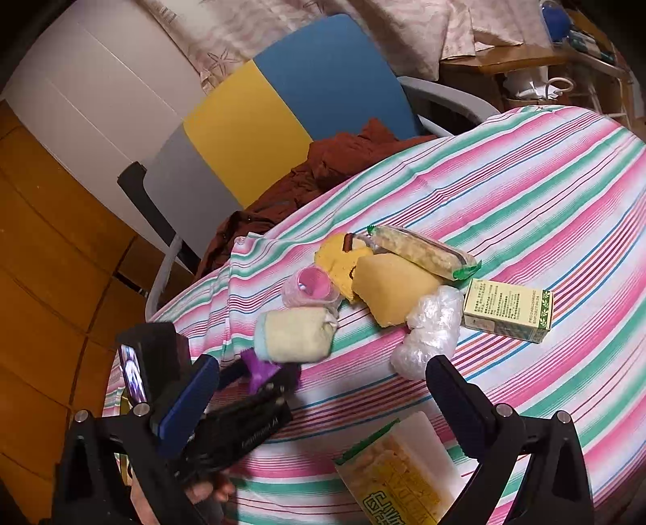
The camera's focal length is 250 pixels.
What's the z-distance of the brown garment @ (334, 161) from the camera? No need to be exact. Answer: 39 cm
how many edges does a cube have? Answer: twelve edges
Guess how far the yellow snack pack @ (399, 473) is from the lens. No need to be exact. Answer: 12 cm
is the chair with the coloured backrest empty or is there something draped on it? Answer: it has a dark reddish-brown cloth draped over it.
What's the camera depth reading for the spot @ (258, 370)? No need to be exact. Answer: 24 cm
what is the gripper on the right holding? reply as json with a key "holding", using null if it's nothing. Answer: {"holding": null}
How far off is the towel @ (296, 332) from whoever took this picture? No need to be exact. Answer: 22 cm
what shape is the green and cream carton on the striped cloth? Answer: a rectangular box
